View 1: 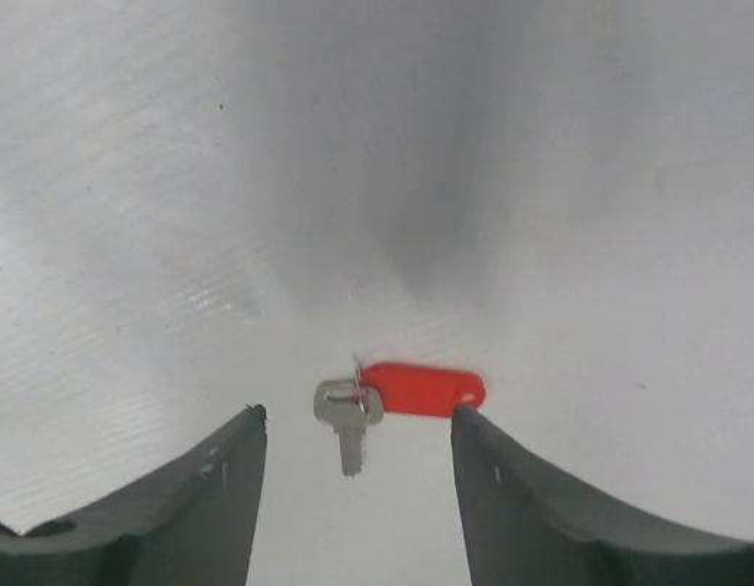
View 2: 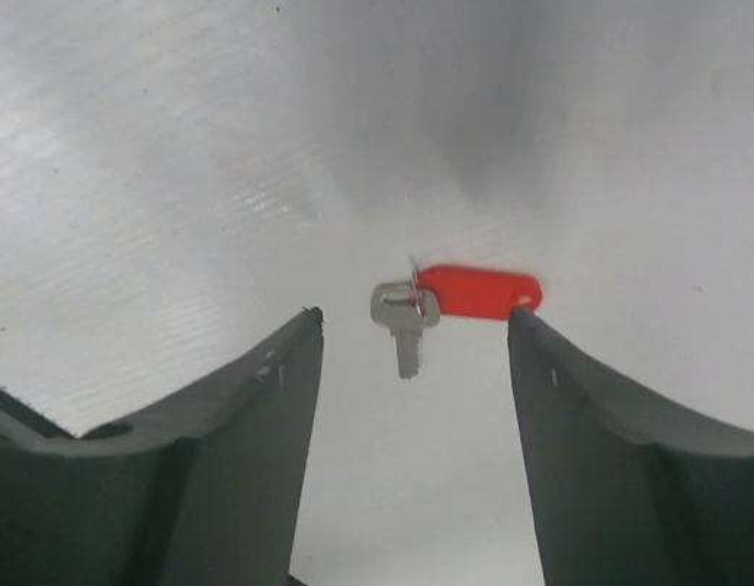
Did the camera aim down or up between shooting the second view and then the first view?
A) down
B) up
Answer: B) up
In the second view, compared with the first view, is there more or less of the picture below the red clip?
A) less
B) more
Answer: B) more
